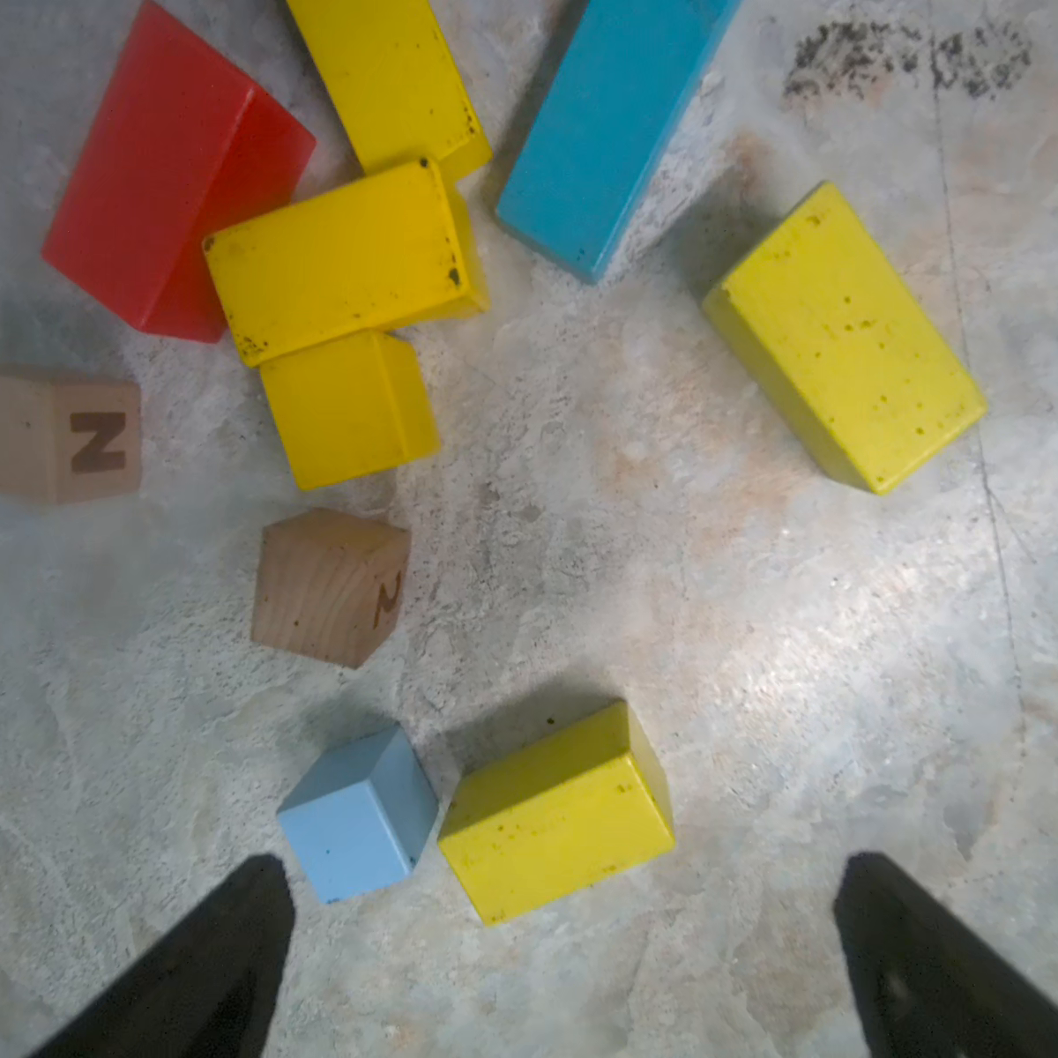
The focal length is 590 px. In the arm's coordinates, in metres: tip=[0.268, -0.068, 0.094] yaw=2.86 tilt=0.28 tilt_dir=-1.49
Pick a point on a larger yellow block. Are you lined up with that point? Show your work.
Larger yellow block: at (376, 41)
Spot straight below the gripper: (593, 654)
Error right in the image ~ -0.050 m
Error up in the image ~ 0.145 m
Image right, in the arm's axes = (cos(yaw), sin(yaw)) = (cos(2.86), sin(2.86)) = (-0.961, 0.278)
Image up, in the arm's axes = (-sin(yaw), cos(yaw)) = (-0.278, -0.961)
Move = error right * image right + error up * image up = -0.050 * (-0.961, 0.278) + 0.145 * (-0.278, -0.961) = (0.008, -0.153) m
New position = tip + move = (0.268, -0.068) + (0.008, -0.153) = (0.276, -0.221) m
Distance to move = sqrt(0.008**2 + (-0.153)**2) = 0.153 m
Lined up (within 0.02 m)? 0.153 >= 0.02, so no
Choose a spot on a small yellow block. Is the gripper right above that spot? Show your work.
Small yellow block: at (364, 258)
Spot straight below the gripper: (593, 654)
Error right in the image ~ -0.050 m
Error up in the image ~ 0.099 m
Image right, in the arm's axes = (cos(yaw), sin(yaw)) = (cos(2.86), sin(2.86)) = (-0.961, 0.278)
Image up, in the arm's axes = (-sin(yaw), cos(yaw)) = (-0.278, -0.961)
Move = error right * image right + error up * image up = -0.050 * (-0.961, 0.278) + 0.099 * (-0.278, -0.961) = (0.021, -0.109) m
New position = tip + move = (0.268, -0.068) + (0.021, -0.109) = (0.289, -0.177) m
Distance to move = sqrt(0.021**2 + (-0.109)**2) = 0.111 m
Lined up (within 0.02 m)? 0.111 >= 0.02, so no
